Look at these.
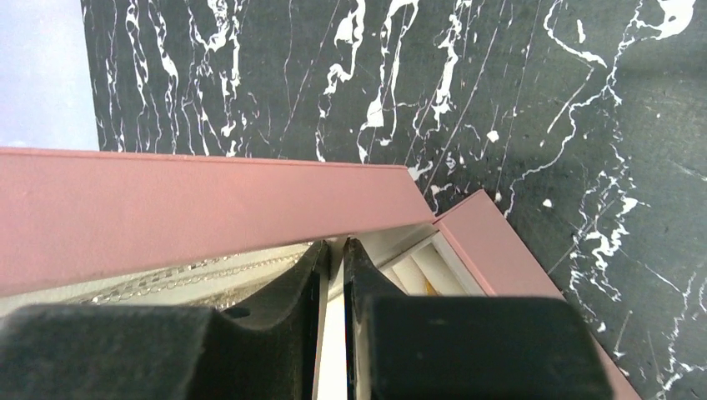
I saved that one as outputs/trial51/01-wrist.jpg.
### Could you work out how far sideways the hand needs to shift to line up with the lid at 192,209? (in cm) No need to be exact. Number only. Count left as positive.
+4

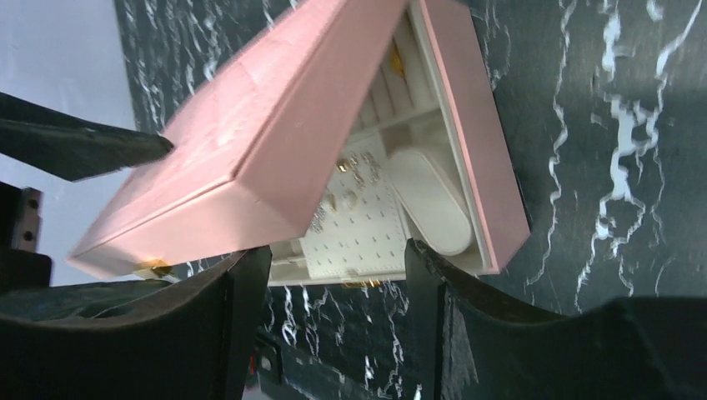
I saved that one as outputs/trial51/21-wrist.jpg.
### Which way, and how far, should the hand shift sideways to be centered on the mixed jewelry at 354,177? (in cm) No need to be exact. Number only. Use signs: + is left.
-1

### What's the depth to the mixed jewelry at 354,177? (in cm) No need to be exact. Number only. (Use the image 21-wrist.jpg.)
26

